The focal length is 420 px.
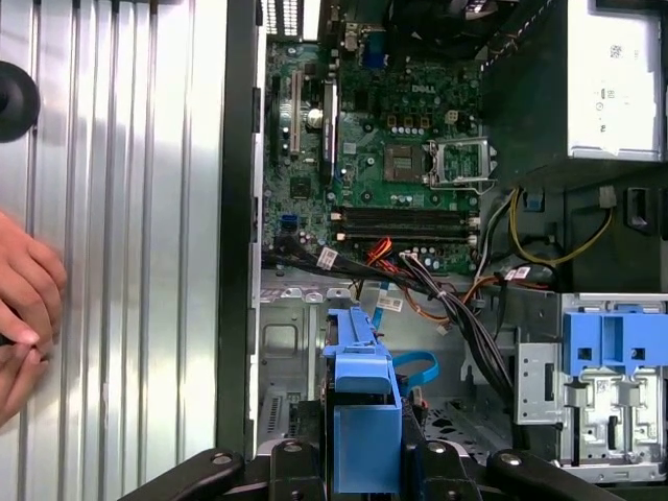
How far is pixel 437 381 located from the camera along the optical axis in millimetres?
465

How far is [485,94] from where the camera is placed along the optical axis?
0.454 meters

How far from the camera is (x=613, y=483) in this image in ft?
1.016

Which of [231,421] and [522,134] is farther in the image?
[522,134]

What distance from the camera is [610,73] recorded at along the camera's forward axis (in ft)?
1.075

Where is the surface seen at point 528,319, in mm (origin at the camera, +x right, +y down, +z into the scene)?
(169, 56, 355)

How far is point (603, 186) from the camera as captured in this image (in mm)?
400

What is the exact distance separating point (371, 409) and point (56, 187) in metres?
0.449

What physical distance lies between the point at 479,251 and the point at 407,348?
5.28 inches

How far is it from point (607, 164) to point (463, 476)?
13.39 inches

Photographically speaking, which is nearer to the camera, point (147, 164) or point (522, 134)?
point (522, 134)

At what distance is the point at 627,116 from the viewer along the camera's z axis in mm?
328

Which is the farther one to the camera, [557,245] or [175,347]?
[557,245]

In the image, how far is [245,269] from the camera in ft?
0.909

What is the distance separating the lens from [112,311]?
436 millimetres

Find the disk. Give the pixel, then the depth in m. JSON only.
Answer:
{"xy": [364, 418], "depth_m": 0.122}

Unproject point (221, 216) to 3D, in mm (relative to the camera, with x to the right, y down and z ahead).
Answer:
(-73, -26, 276)

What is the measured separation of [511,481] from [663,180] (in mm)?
342
